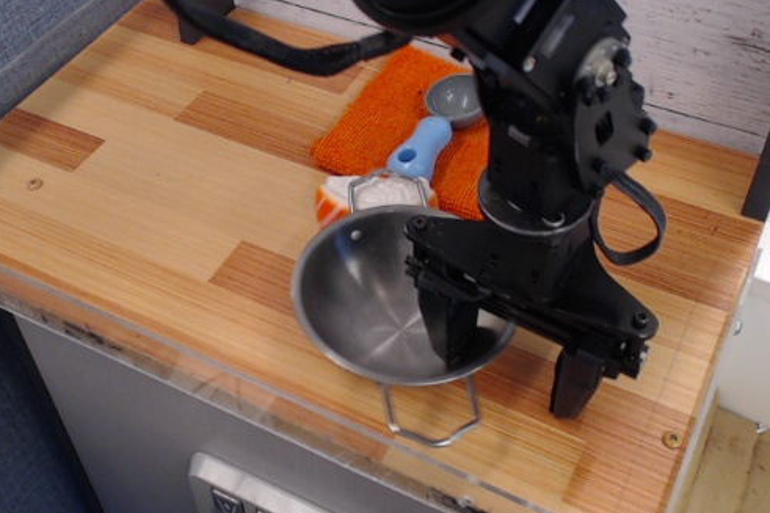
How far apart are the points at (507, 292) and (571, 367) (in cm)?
3.8
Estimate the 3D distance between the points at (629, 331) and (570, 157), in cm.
8.0
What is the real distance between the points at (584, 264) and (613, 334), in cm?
2.9
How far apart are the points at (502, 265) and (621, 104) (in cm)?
8.6
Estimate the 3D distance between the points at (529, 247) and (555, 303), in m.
0.032
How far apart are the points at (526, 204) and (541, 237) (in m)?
0.012
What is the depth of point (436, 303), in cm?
38.2
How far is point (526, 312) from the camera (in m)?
0.371
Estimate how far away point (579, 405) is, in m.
0.377
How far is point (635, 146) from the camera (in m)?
0.310
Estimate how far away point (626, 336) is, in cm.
34.2
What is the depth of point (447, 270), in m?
0.378
